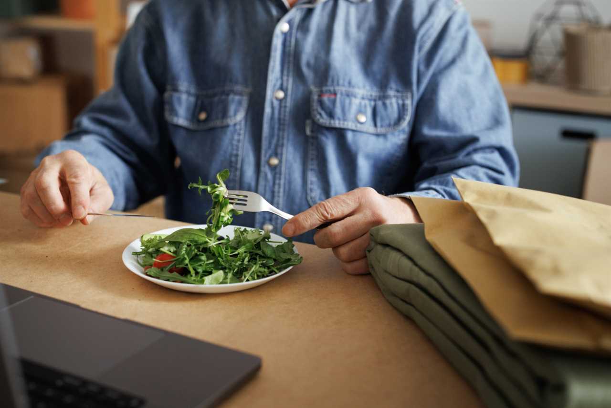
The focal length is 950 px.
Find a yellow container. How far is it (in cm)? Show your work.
Pixel: (511, 69)
Opposite edges: (492, 63), (528, 74)
Apparent span = sqrt((528 - 492)**2 + (74 - 63)**2) = 38 px
Physical span ~ 9.9 cm
Depth = focal length * physical span / apparent span = 950 * 9.9 / 38 = 247.5 cm
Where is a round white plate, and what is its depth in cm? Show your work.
Pixel: (190, 286)
Opposite edges: (122, 262), (290, 269)
Apparent span = sqrt((290 - 122)**2 + (269 - 262)**2) = 168 px
Physical span ~ 18.8 cm
Depth = focal length * physical span / apparent span = 950 * 18.8 / 168 = 106.3 cm
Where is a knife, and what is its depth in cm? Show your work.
Pixel: (117, 215)
Opposite edges: (87, 213), (153, 216)
Apparent span = sqrt((153 - 87)**2 + (216 - 213)**2) = 66 px
Physical span ~ 8.8 cm
Depth = focal length * physical span / apparent span = 950 * 8.8 / 66 = 126.7 cm
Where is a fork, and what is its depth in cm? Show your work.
Pixel: (258, 204)
Opposite edges: (228, 194), (327, 226)
Apparent span = sqrt((327 - 228)**2 + (226 - 194)**2) = 104 px
Physical span ~ 12.7 cm
Depth = focal length * physical span / apparent span = 950 * 12.7 / 104 = 116.0 cm
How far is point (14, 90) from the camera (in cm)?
301.2
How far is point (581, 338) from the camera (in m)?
0.813
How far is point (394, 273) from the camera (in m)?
1.050
